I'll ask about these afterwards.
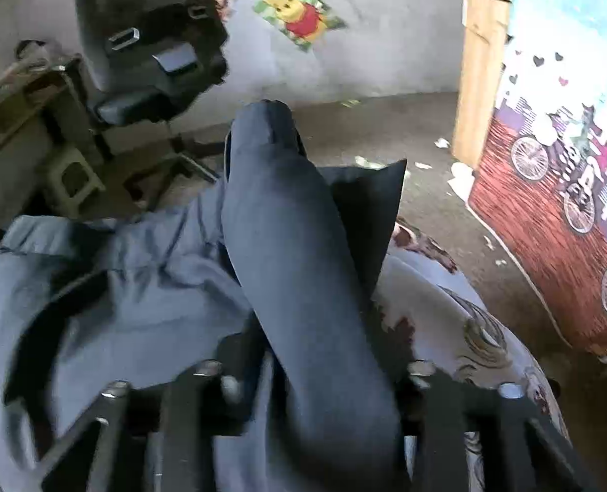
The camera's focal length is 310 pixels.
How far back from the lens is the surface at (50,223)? Around 0.20 meters.
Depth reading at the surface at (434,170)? Around 1.17 meters.
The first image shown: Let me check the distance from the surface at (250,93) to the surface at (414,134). Around 0.91 meters.
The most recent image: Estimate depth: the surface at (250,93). Around 1.54 meters.
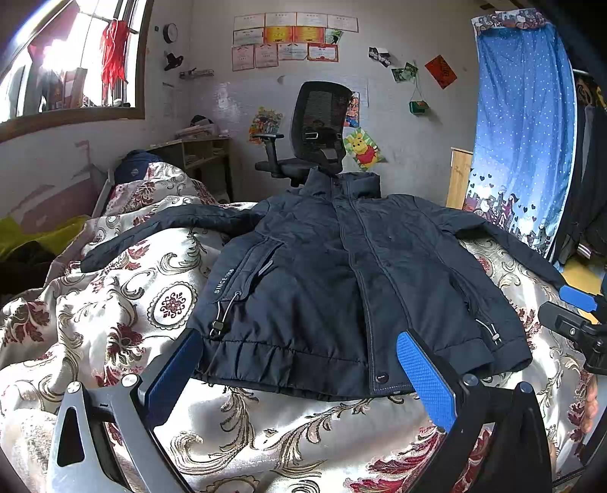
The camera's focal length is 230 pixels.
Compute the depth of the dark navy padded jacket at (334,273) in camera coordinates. Around 0.31 meters.
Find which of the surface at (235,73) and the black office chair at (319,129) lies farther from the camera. The surface at (235,73).
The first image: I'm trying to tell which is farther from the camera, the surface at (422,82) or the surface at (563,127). The surface at (422,82).
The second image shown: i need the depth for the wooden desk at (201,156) Around 1.20 meters.
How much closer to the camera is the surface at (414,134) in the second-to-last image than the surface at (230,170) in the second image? 0.59 meters.
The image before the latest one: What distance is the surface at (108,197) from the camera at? Around 1.30 meters.
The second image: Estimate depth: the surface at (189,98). Around 1.53 meters.
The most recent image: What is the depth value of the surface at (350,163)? Around 2.03 meters.
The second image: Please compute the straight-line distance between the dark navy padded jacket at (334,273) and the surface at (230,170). Around 1.99 meters.
